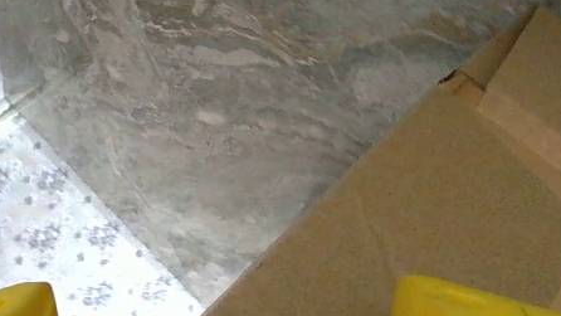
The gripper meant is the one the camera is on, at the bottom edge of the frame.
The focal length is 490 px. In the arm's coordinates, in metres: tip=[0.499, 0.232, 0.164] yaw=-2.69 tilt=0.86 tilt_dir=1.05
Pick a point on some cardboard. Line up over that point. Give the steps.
Cardboard: pixel (489, 191)
Spot straight below the gripper: (224, 302)
Offset right in the image ≈ 0.028 m
Offset up in the image ≈ -0.011 m, after correcting for the viewing angle (in raw pixels, the point is above the landing spot)
Image right, in the arm's axes = (cos(yaw), sin(yaw)) = (cos(-2.69), sin(-2.69)) = (-0.900, -0.436)
Image up, in the arm's axes = (-sin(yaw), cos(yaw)) = (0.436, -0.900)
Move = offset right × image right + offset up × image up = 0.028 × (-0.900, -0.436) + (-0.011) × (0.436, -0.900) = (-0.030, -0.002) m
New position = tip + move = (0.499, 0.232) + (-0.030, -0.002) = (0.469, 0.230) m
Distance to move = √((-0.030)² + (-0.002)²) = 0.030 m
Lined up to begin with (within 0.02 m)? 0.030 ≥ 0.02, so no
